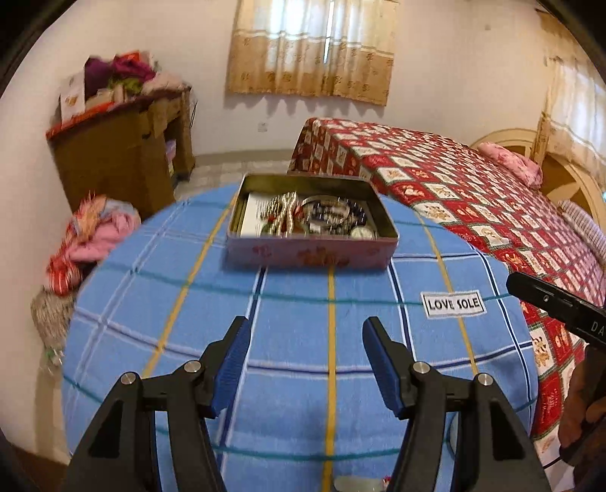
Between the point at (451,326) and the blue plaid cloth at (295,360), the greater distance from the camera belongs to the point at (451,326).
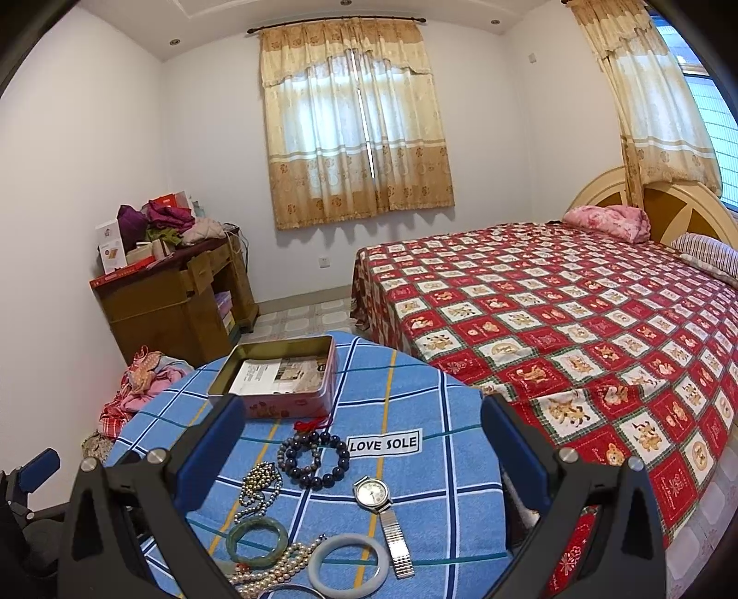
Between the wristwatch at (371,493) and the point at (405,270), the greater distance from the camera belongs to the point at (405,270).
